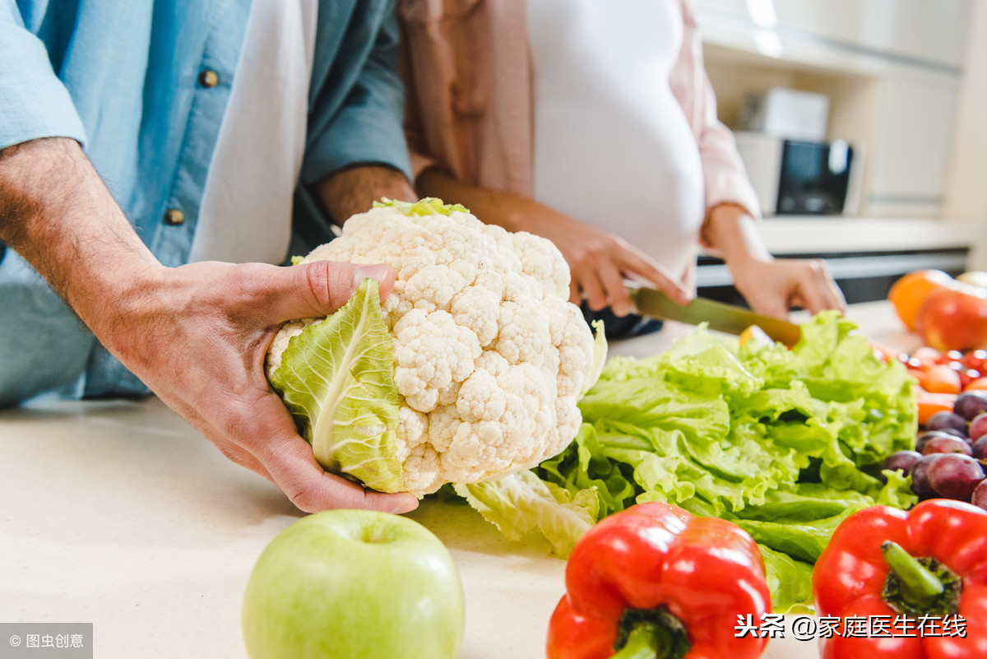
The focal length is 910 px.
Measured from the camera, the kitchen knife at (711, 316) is 33.2 inches away.
